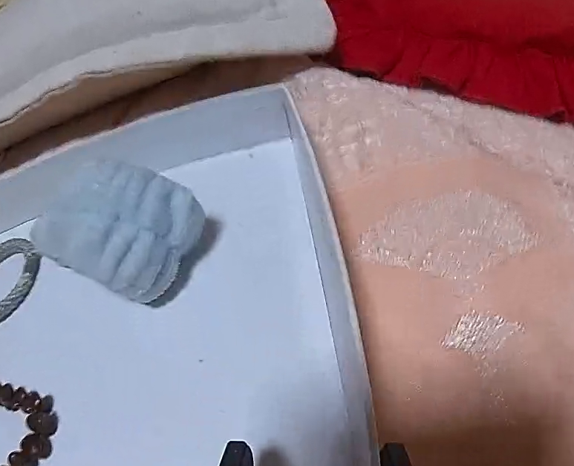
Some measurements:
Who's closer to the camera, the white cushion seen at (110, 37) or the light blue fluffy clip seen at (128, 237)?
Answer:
light blue fluffy clip
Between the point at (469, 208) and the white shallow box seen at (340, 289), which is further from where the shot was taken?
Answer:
point at (469, 208)
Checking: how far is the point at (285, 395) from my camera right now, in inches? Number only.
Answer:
5.7
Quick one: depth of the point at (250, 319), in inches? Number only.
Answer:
6.6
